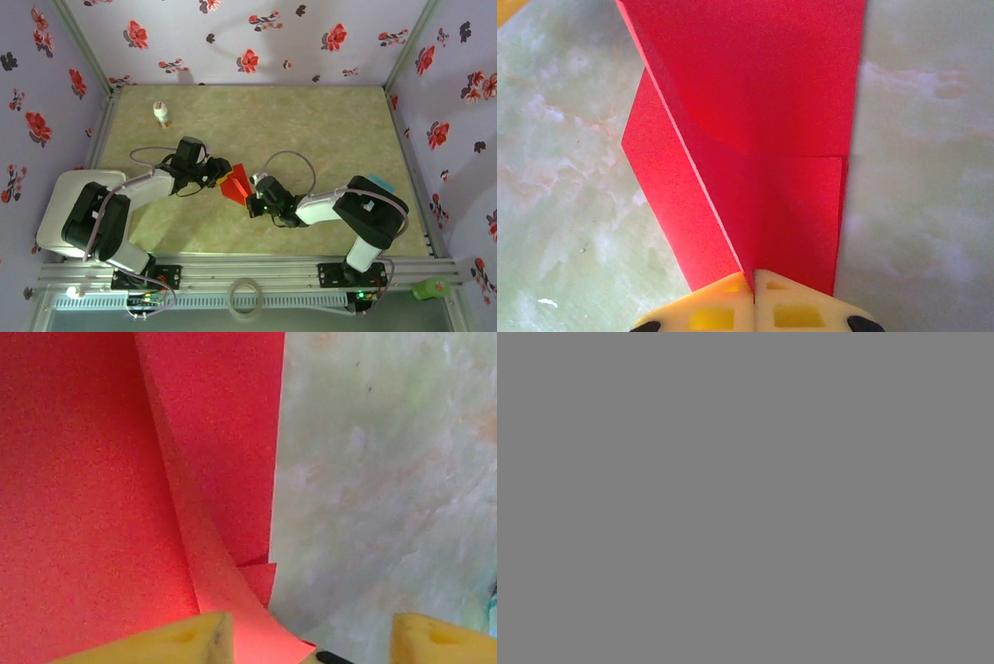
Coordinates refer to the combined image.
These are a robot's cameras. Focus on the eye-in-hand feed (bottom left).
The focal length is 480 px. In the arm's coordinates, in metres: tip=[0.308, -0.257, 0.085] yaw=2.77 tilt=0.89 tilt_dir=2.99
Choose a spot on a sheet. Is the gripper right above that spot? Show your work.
Sheet: at (74, 443)
Going straight down, the gripper lands at: (129, 508)
Error right in the picture ≈ -0.012 m
Error up in the picture ≈ 0.021 m
Picture right, in the arm's axes = (cos(yaw), sin(yaw)) = (cos(2.77), sin(2.77)) = (-0.932, 0.363)
Picture up, in the arm's axes = (-sin(yaw), cos(yaw)) = (-0.363, -0.932)
Move = error right * picture right + error up * picture up = -0.012 * (-0.932, 0.363) + 0.021 * (-0.363, -0.932) = (0.004, -0.024) m
New position = tip + move = (0.308, -0.257) + (0.004, -0.024) = (0.312, -0.281) m
Distance to move = sqrt(0.004^2 + (-0.024)^2) = 0.024 m
Lined up (within 0.02 m)? 0.024 >= 0.02, so no
